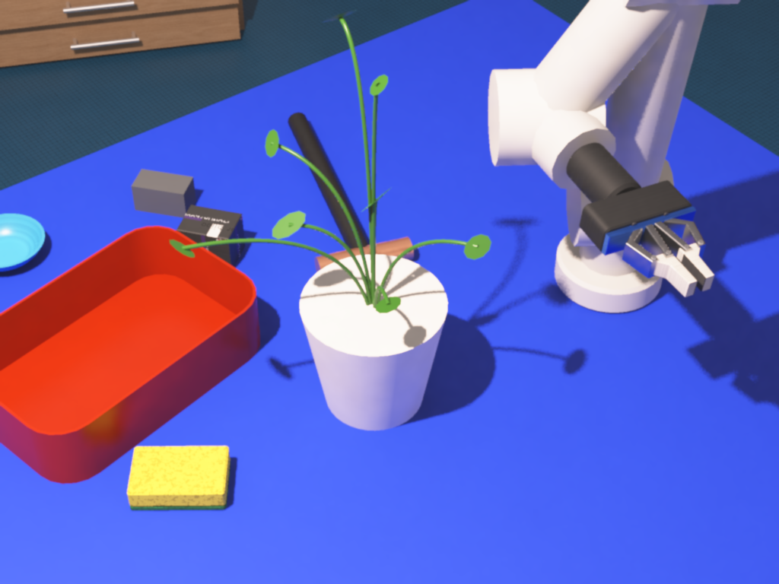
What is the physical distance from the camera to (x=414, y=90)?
5.944ft

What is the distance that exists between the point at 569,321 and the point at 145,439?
1.558 feet

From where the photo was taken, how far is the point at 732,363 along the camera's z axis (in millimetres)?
1443

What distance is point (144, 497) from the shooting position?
128.3cm

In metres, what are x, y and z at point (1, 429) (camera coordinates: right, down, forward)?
(-0.381, 0.135, 1.333)

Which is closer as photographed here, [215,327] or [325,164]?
[215,327]

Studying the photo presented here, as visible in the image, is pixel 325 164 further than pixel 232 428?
Yes

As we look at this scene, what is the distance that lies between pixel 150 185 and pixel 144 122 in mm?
1286

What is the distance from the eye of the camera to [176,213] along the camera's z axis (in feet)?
5.294

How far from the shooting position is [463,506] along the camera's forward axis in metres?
1.302

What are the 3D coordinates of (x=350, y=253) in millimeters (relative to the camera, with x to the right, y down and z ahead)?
(-37, -36, 1272)

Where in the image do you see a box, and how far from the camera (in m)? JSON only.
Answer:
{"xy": [214, 229], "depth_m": 1.523}

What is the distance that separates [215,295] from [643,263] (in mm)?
531

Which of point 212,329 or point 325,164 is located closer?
point 212,329

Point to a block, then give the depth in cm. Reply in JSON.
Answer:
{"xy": [163, 193], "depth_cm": 159.7}

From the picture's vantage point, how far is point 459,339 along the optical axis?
1468 mm

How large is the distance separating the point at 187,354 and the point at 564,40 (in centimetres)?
47.8

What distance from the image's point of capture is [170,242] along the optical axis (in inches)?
47.42

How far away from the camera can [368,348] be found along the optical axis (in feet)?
4.184
